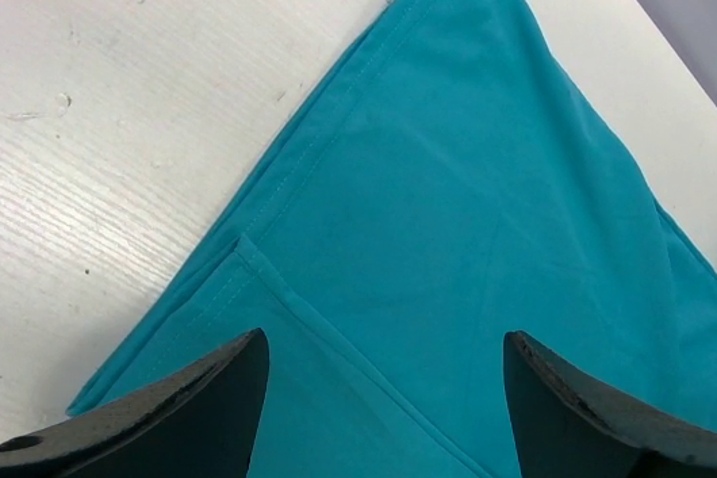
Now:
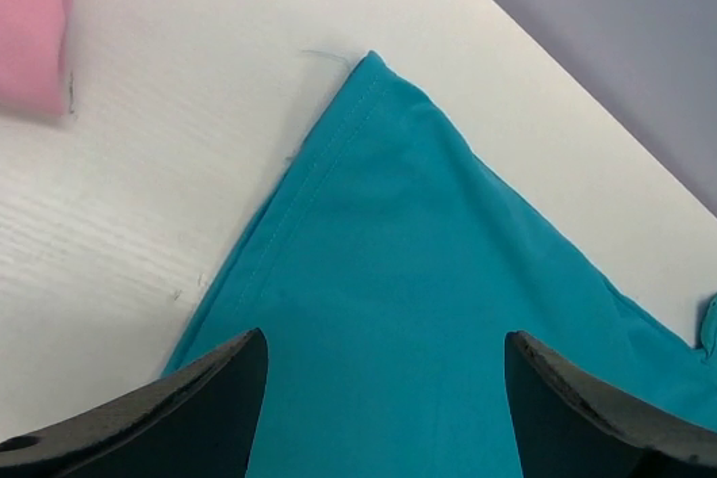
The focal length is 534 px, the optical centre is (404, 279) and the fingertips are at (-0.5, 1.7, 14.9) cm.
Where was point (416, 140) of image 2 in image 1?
[495, 11]
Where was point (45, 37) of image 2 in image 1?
out of view
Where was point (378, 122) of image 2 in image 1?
out of view
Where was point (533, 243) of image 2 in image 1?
[589, 131]
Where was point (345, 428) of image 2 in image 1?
[408, 252]
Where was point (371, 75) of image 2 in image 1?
out of view
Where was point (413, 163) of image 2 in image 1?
[490, 32]
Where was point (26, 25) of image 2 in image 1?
out of view
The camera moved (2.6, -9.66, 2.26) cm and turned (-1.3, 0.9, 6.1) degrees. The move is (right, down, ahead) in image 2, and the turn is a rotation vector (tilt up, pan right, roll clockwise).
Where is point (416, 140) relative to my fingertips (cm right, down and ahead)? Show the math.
Same point in image 1: (495, 11)
Lens distortion: small
Without the rotation = (495, 11) rotated by (1.3, -0.9, -6.1) degrees = (458, -12)
Shift in y = -12 - 140 = -152 px
Pixels from centre = -12 - 279 = -291 px
Depth = (focal length * move down - pixels from centre * move ahead) / shift = (534 * (-9.66) - (-291) * 2.26) / (-152) = (-5158.44 - (-657.66)) / (-152) = -4500.78 / (-152) = 29.6 cm
Right of the camera = (x - centre x) * depth / focal length = (416 - 404) * 29.6 / 534 = 0.7 cm
Down from the camera = (y - centre y) * depth / focal length = (140 - 279) * 29.6 / 534 = -7.7 cm
Offset = (right, down, depth) - fingertips = (0.7, -7.7, 29.6) - (-0.5, 1.7, 14.9) = (1.2, -9.4, 14.7) cm
Would the fingertips close on that exact spot? no
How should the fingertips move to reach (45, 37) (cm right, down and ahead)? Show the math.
Same point in image 1: out of view, so can't triangulate
Depth ≈ 18.1 cm
Right of the camera ≈ -12.4 cm
Down from the camera ≈ -8.3 cm
Offset = (right, down, depth) - fingertips = (-12.4, -8.3, 18.1) - (-0.5, 1.7, 14.9) = (-11.9, -10.0, 3.2) cm
Would the fingertips close on that exact spot? no
